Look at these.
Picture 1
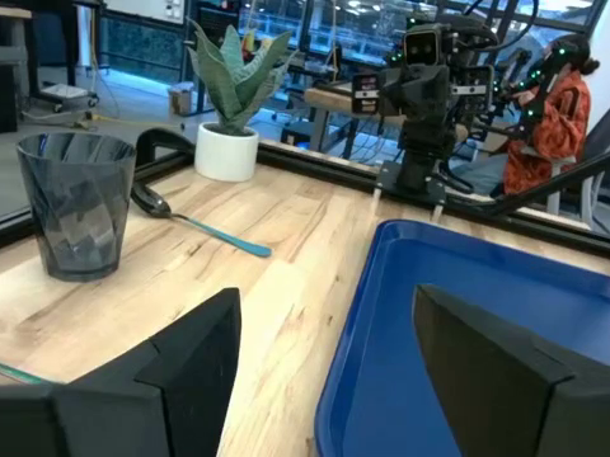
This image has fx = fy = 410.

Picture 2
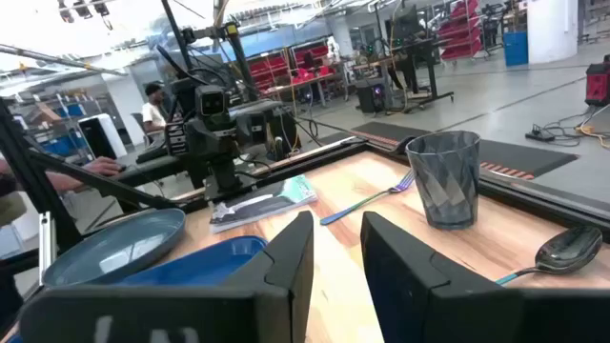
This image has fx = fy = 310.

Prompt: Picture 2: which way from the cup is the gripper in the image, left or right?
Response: left

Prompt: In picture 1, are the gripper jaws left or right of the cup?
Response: right

